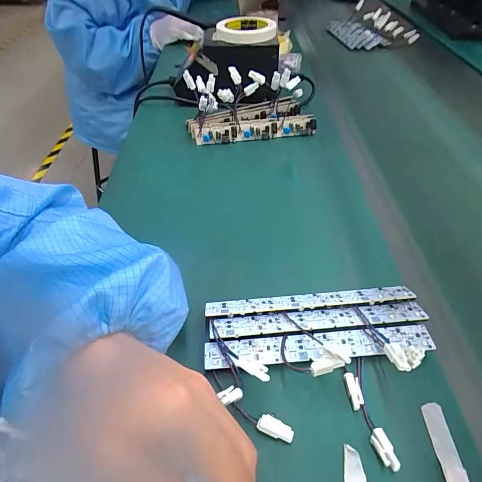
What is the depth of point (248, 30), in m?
0.592
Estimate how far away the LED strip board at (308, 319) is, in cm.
30.4
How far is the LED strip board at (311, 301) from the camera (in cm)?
31.4
